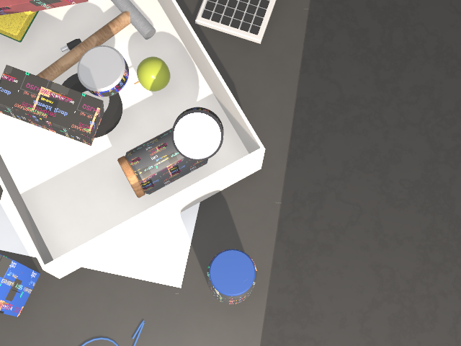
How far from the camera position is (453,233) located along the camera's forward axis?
215.2 centimetres

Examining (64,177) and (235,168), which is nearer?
(235,168)

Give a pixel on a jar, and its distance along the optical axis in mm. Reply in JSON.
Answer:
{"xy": [155, 164], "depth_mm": 1189}

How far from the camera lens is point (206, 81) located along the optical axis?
1.310 meters

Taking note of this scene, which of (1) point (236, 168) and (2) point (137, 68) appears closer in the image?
(1) point (236, 168)

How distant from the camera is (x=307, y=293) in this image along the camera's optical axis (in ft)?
6.888

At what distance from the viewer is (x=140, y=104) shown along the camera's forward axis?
1.303 m

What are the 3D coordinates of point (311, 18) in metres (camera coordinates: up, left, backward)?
(0.506, -0.265, -2.332)

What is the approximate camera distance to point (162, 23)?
1345 millimetres

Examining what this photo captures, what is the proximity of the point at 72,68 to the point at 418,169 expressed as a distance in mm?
1256

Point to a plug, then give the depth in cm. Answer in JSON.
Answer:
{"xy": [70, 45], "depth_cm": 131.7}

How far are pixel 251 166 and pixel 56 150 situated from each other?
1.158ft

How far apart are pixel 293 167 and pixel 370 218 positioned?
279 millimetres

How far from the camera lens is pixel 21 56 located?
132.4cm

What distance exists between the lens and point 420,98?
89.15 inches

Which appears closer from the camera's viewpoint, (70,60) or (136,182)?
(136,182)

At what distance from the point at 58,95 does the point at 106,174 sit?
0.608 ft

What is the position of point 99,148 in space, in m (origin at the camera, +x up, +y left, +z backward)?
(0.043, 0.235, -1.279)

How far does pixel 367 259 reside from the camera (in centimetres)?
212.8
